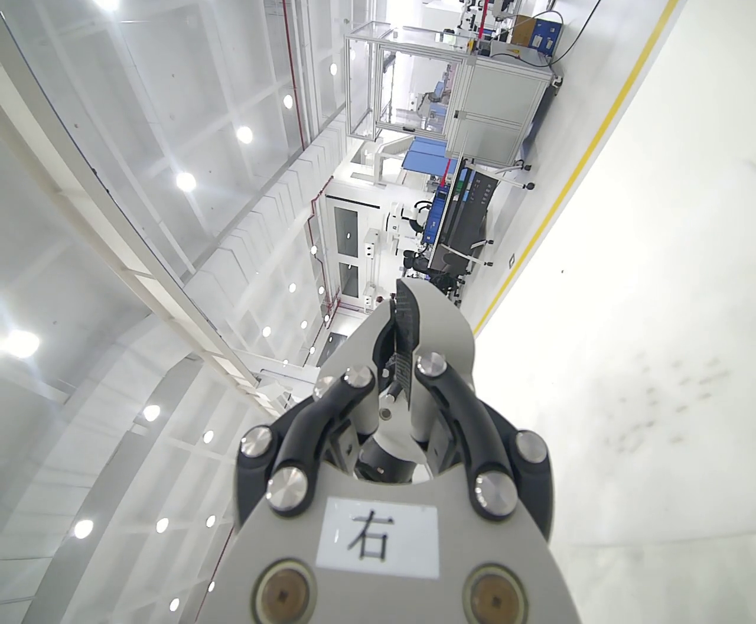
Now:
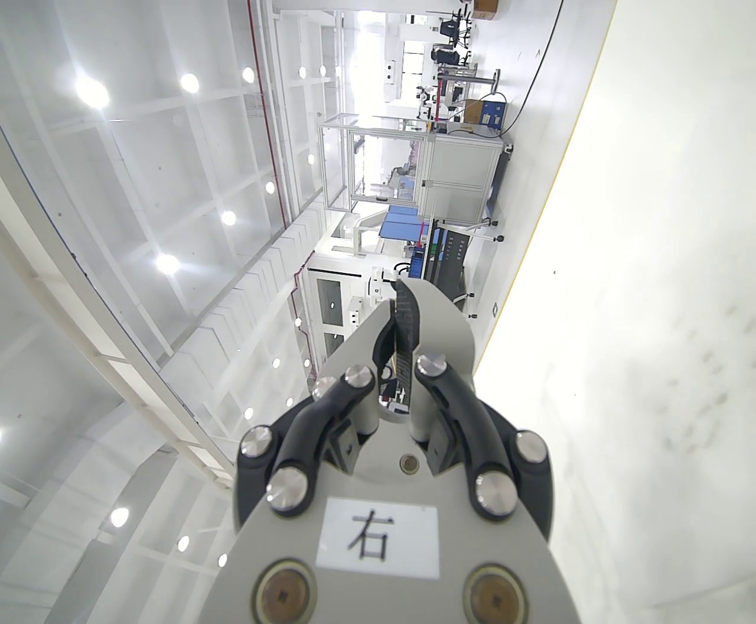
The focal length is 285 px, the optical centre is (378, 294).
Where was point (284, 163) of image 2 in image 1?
[304, 73]
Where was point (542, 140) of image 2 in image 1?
[596, 79]
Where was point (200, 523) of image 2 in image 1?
[223, 421]
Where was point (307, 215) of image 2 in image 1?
[327, 136]
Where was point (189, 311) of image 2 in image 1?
[209, 231]
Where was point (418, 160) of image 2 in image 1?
[453, 85]
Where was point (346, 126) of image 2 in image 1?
[376, 39]
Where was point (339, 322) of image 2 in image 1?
[354, 253]
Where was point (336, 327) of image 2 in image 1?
[351, 258]
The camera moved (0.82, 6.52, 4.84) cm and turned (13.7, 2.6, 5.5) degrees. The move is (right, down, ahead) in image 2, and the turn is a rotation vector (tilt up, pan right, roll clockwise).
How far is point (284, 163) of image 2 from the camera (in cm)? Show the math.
Match in image 1: (304, 73)
Lens distortion: small
Corrected for the turn = (304, 73) rotated by (-13.7, -2.6, -5.5) degrees = (285, 172)
Parallax in y = 172 - 163 = 9 px, too small to triangulate
Estimated depth ≈ 510.9 cm
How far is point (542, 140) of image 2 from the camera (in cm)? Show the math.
Match in image 1: (596, 79)
Lens distortion: too large to triangulate
Estimated depth ≈ 201.9 cm
